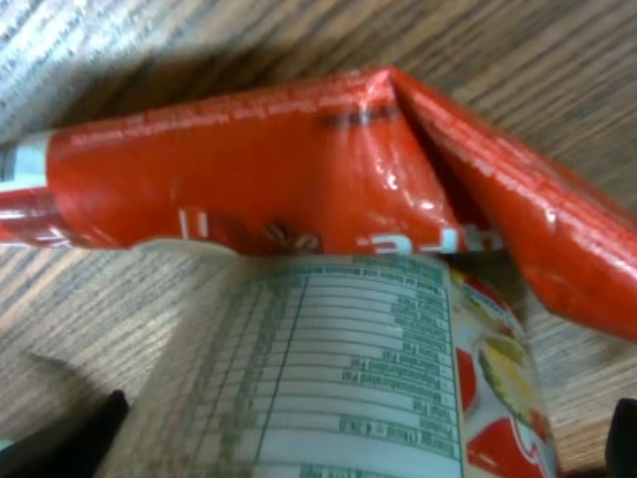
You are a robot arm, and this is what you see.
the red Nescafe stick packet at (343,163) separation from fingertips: 5.3 cm
